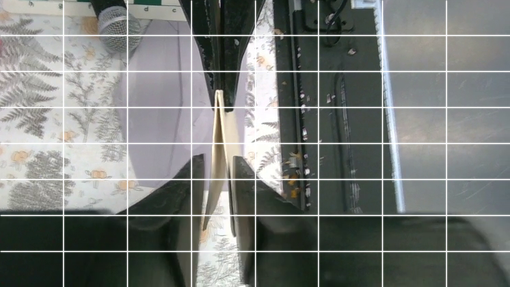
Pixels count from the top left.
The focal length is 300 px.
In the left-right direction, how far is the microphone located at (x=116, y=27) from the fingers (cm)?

For the microphone located at (x=116, y=27): 11.9 cm to the left.

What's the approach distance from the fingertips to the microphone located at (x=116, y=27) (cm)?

Something like 22.2 cm.

